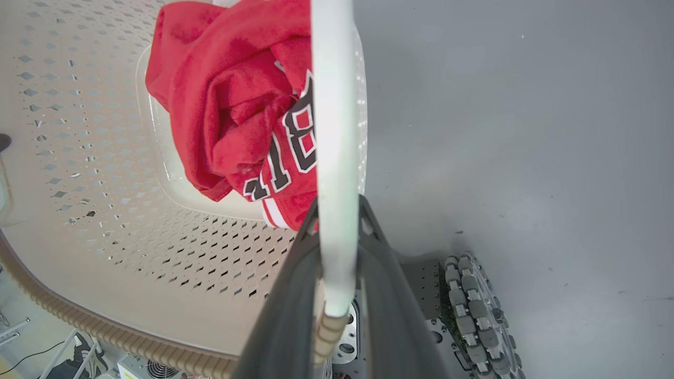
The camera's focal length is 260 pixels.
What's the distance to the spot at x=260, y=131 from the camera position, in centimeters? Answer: 18.3 centimeters
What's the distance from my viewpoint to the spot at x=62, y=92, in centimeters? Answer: 23.1 centimeters
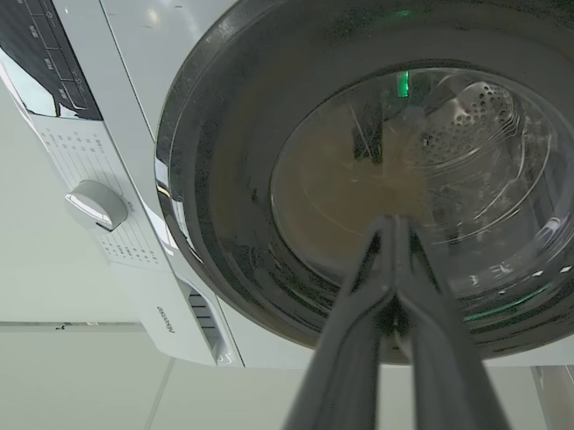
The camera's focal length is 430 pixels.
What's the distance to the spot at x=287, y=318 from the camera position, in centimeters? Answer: 53.1 centimeters
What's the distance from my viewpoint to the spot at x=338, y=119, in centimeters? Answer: 39.3 centimeters
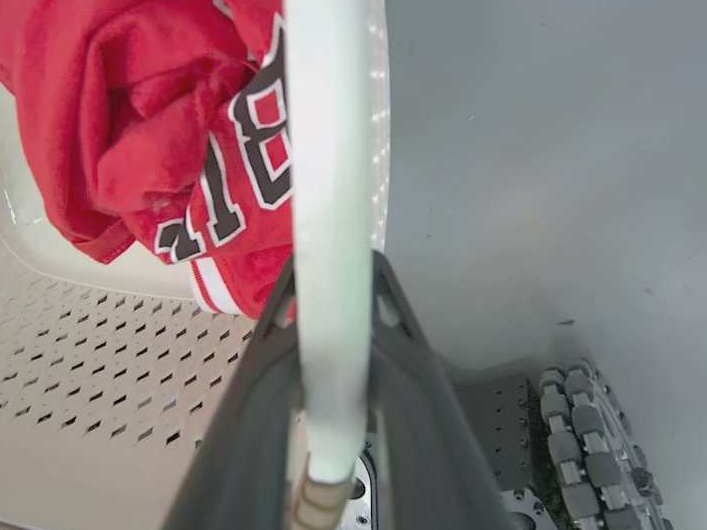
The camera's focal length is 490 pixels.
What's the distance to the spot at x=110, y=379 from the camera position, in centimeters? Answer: 22.7 centimeters
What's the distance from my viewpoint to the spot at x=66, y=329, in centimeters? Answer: 24.4 centimeters
